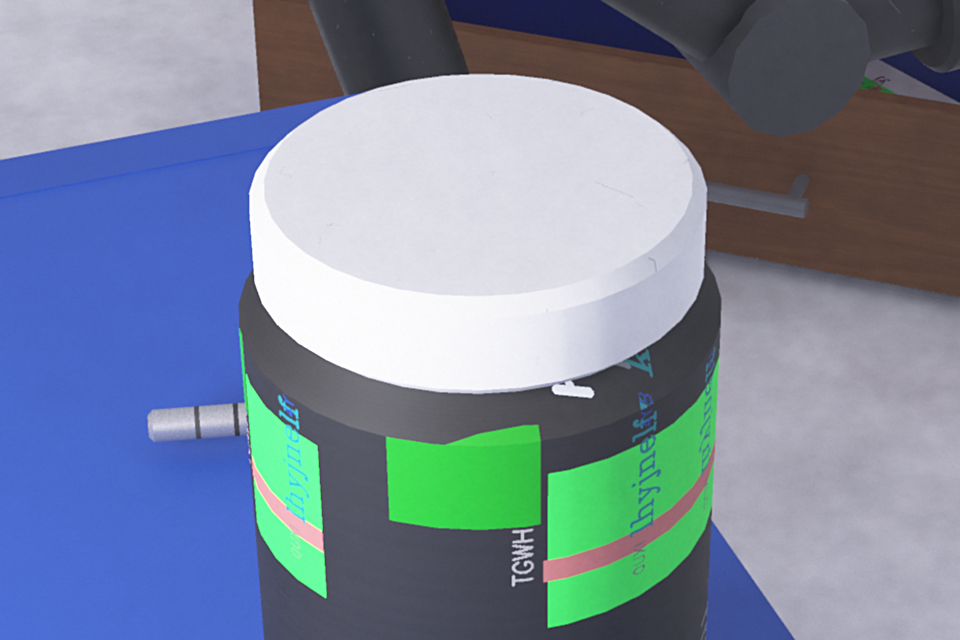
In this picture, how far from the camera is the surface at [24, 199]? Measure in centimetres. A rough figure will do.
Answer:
58 cm.
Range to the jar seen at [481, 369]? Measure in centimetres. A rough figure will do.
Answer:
33 cm.
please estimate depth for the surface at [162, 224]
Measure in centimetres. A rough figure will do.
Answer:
57 cm.
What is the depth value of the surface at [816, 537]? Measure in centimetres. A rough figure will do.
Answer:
132 cm.
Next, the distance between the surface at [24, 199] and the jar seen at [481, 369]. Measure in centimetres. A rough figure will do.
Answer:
28 cm.
